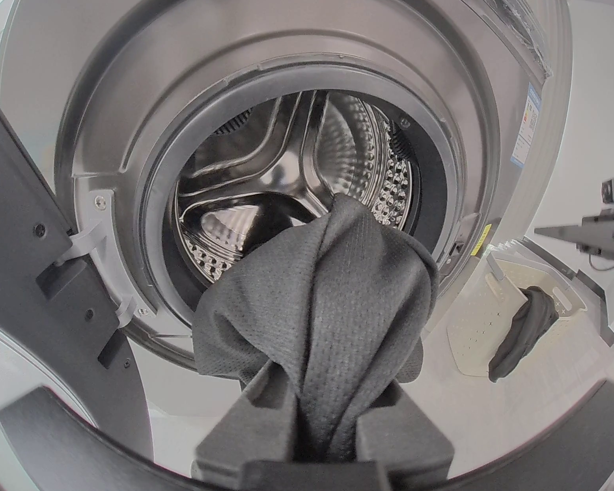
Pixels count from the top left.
Question: Distance from the surface at (264, 146) to the surface at (497, 224) in meters? Return JSON.
Answer: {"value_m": 0.440}

Question: Is it the surface at (474, 120) or the surface at (200, 176) that's farther from the camera? Return JSON.
Answer: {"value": "surface at (200, 176)"}

Question: For this image, determine the depth of the drum at (280, 173). Measure in meters. Return JSON.
Answer: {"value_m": 0.407}

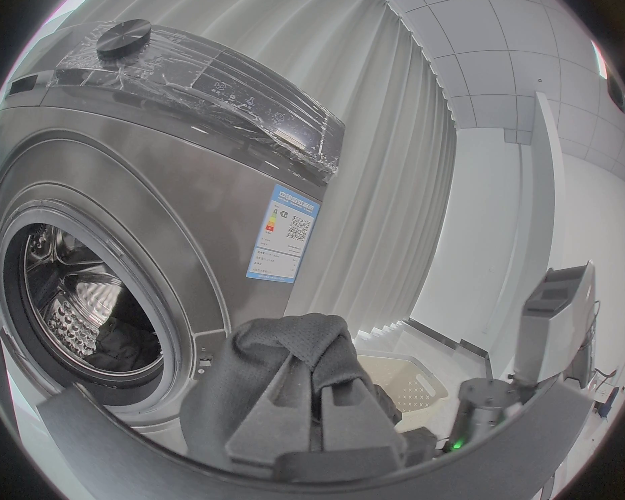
Question: Distance from the laundry basket at (409, 382) to the surface at (426, 341) in meters? Return JSON.
Answer: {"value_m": 1.469}

Question: Is it the surface at (413, 289) or the laundry basket at (409, 382) that's farther from the camera? Return JSON.
Answer: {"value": "surface at (413, 289)"}

Question: For this image, determine the depth of the surface at (329, 238). Measure in meters. Return JSON.
Answer: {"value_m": 0.825}

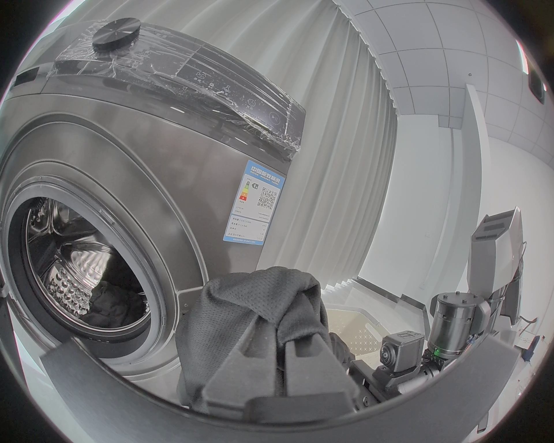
Question: Distance from the surface at (170, 297) to the surface at (340, 110) in meters? Return JSON.
Answer: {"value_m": 1.277}

Question: Is it the surface at (412, 198) or the surface at (340, 110) that's farther from the camera? Return JSON.
Answer: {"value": "surface at (412, 198)"}

Question: For this image, determine the depth of the surface at (174, 243). Measure in meters. Return JSON.
Answer: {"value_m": 0.158}

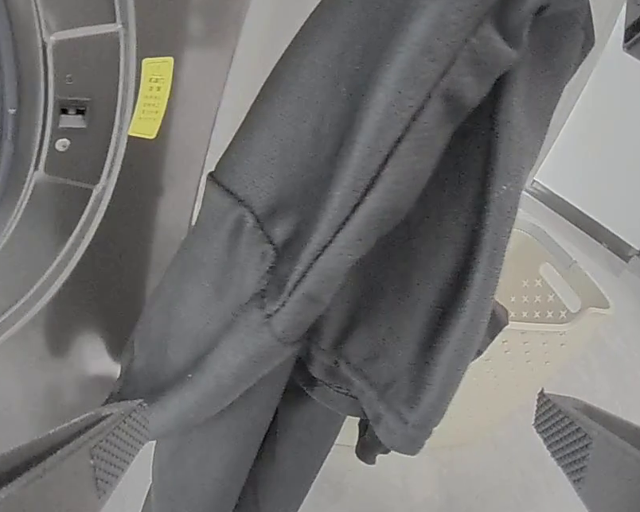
Question: Distance from the surface at (9, 188) to the surface at (357, 477) in meters? Return JSON.
Answer: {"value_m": 0.588}

Question: Is it the laundry basket at (549, 295) or the surface at (42, 416) that's farther from the camera? Return JSON.
Answer: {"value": "laundry basket at (549, 295)"}

Question: For this image, determine the depth of the surface at (74, 219). Measure in meters. Return JSON.
Answer: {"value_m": 0.262}

